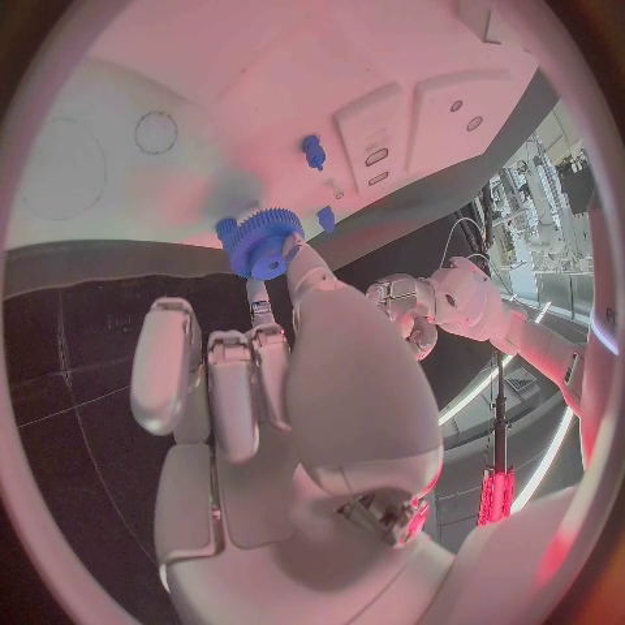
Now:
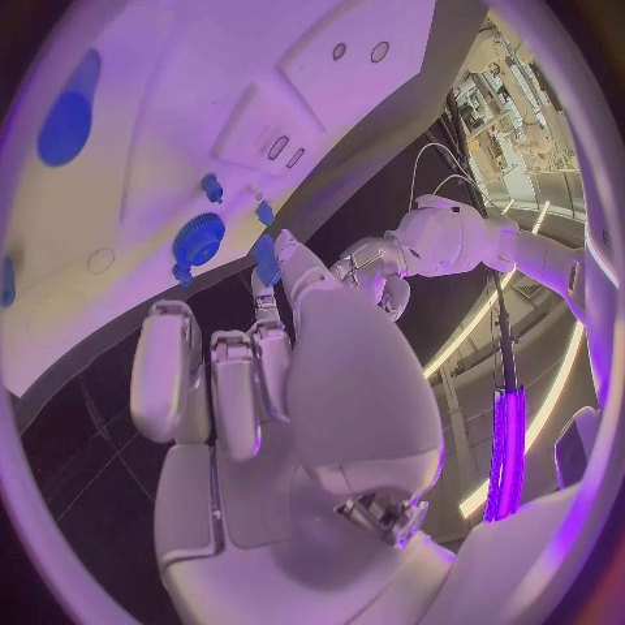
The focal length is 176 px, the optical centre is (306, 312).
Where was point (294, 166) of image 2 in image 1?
[373, 185]
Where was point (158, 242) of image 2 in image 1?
[227, 172]
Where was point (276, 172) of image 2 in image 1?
[359, 181]
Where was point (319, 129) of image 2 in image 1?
[404, 165]
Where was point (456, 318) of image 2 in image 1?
[448, 395]
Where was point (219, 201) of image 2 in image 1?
[319, 166]
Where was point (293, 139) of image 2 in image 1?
[388, 158]
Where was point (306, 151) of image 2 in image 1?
[387, 178]
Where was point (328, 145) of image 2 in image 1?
[399, 184]
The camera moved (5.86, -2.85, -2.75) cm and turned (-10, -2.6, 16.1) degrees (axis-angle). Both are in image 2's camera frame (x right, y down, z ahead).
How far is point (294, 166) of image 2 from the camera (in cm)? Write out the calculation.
Match in image 1: (373, 185)
Lens distortion: too large to triangulate
Depth by eye ≈ 17.8 cm
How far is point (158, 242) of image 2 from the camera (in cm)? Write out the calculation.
Match in image 1: (227, 172)
Lens distortion: too large to triangulate
Depth by eye ≈ 11.9 cm
